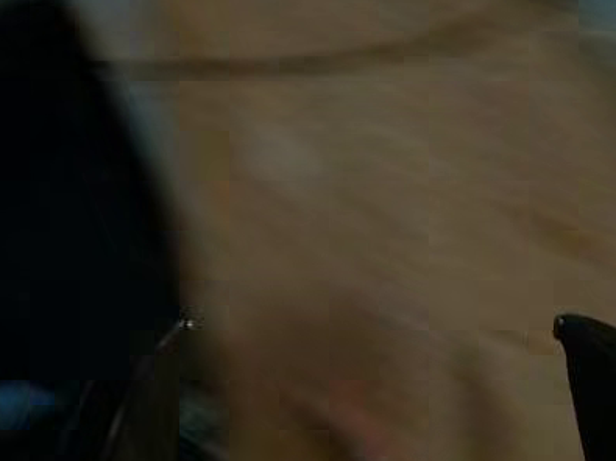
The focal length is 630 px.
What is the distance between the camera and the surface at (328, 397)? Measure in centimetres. 15.3 cm
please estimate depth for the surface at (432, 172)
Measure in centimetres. 19.6 cm
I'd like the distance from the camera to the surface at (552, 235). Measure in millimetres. 180 mm
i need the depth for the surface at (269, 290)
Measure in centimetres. 17.3 cm
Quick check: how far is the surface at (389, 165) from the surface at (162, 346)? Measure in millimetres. 118 mm
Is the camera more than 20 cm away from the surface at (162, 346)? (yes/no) no
